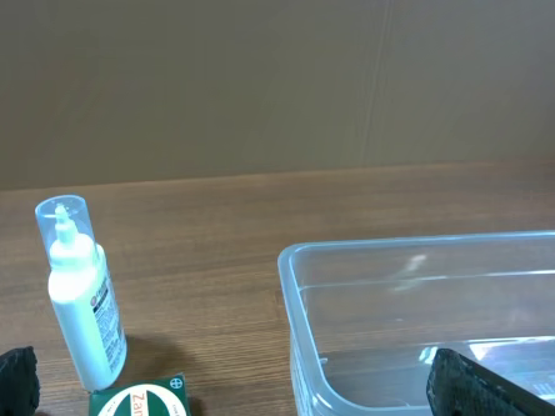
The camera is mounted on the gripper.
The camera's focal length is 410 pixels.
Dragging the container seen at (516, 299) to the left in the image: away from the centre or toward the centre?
toward the centre
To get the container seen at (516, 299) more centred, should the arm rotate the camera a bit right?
yes
